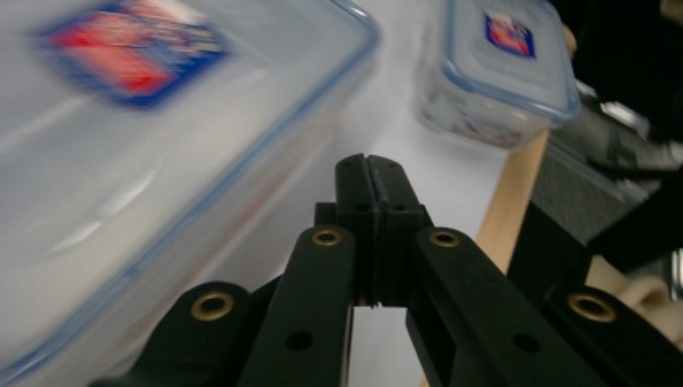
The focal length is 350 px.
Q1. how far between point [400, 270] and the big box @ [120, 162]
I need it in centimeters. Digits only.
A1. 16.0

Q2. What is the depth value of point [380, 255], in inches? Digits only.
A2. 3.4

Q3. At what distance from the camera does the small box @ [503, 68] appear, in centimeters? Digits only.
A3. 21.1

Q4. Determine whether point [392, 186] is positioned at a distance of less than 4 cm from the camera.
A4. no

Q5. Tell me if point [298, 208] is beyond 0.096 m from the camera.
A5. yes

